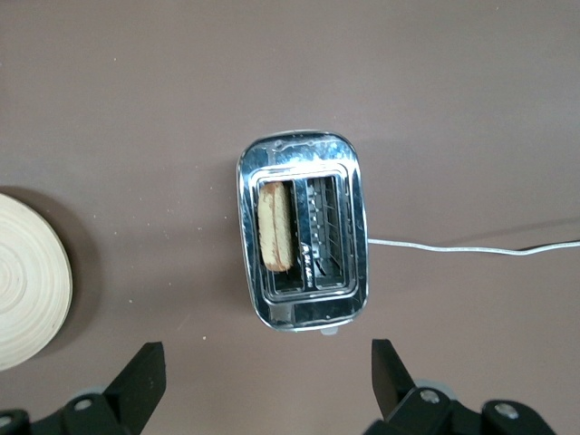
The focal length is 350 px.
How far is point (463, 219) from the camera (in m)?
0.628
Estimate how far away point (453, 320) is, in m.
0.646
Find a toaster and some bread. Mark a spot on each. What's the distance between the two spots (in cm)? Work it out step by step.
Toaster: at (303, 146), depth ≈ 41.8 cm
Bread: at (275, 227), depth ≈ 40.3 cm
Gap in the image plane ≈ 10.2 cm
Depth gap = 41.8 - 40.3 = 1.5 cm
Total distance = sqrt(gap in the image plane^2 + depth gap^2) = sqrt(10.2^2 + 1.5^2) = 10.3 cm
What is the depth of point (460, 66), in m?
0.600
